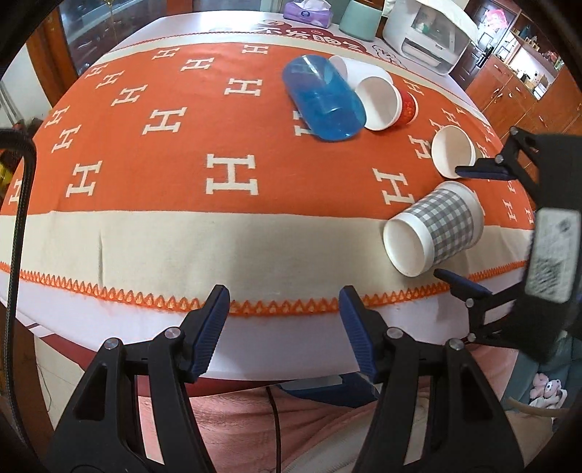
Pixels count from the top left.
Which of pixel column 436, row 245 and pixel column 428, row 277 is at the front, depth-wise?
Pixel column 436, row 245 is closer.
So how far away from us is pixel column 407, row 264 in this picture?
About 6.8 inches from the camera.
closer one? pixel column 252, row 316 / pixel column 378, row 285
The closer one is pixel column 252, row 316.
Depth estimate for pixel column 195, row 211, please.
Looks like 7.1 inches.
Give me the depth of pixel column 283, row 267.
Approximately 6.9 inches.
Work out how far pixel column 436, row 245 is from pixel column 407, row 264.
Just about 1.4 inches.
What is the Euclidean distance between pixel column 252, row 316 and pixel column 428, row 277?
It comes to 7.0 inches.
